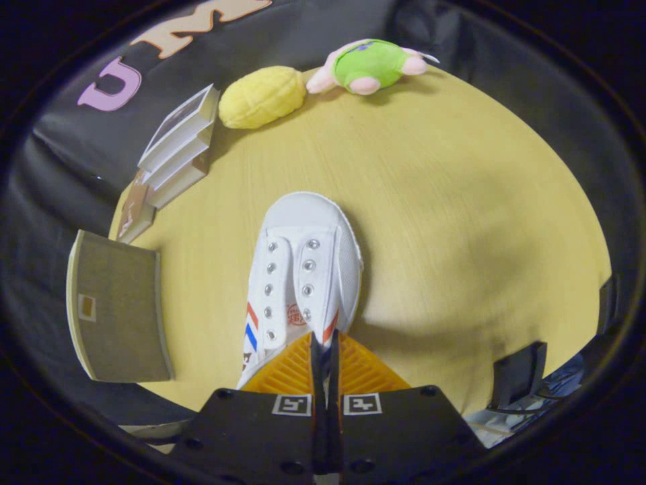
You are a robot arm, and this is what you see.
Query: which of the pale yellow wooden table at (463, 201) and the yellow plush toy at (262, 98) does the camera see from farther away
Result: The yellow plush toy
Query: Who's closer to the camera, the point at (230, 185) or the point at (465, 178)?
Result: The point at (465, 178)
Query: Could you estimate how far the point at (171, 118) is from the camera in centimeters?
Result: Roughly 34.8 centimeters
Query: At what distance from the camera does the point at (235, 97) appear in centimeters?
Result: Roughly 26.2 centimeters
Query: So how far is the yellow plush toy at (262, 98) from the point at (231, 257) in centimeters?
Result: Roughly 28.2 centimeters
